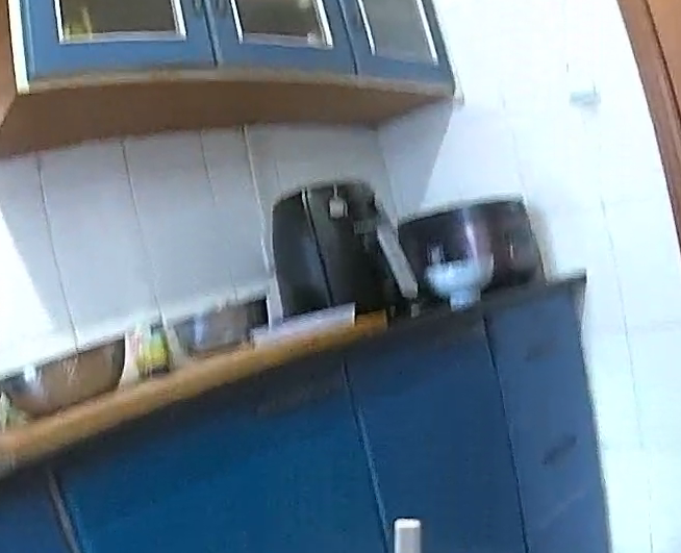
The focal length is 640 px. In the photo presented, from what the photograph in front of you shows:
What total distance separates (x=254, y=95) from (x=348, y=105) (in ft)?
1.080

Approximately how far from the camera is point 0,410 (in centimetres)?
99.1

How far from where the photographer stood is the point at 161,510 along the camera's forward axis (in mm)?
731

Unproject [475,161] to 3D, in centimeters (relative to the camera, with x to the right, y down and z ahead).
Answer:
(34.9, -32.0, 168.8)

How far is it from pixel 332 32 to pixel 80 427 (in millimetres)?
1047

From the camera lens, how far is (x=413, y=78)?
156.0 cm

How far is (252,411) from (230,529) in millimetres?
162

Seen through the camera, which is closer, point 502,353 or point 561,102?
point 502,353

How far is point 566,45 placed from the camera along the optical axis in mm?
1453

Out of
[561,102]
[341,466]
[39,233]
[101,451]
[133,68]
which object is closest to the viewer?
[101,451]

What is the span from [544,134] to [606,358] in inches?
22.99

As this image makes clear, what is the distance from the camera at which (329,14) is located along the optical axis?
1392 millimetres

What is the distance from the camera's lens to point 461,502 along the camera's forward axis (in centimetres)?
111.2

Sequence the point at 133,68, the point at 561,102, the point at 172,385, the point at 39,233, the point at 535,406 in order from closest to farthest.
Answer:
the point at 172,385 < the point at 133,68 < the point at 39,233 < the point at 535,406 < the point at 561,102

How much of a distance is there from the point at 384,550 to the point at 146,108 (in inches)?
37.60

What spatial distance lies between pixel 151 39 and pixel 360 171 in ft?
2.800

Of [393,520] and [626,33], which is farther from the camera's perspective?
[626,33]

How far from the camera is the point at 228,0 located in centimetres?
121.1

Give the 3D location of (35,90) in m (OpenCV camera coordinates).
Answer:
(-0.489, -0.337, 0.940)

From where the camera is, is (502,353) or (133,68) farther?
(502,353)

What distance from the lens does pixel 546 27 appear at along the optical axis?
4.861 feet

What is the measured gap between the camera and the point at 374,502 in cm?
96.9

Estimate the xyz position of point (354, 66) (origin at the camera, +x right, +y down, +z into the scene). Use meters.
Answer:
(0.023, -0.488, 1.416)
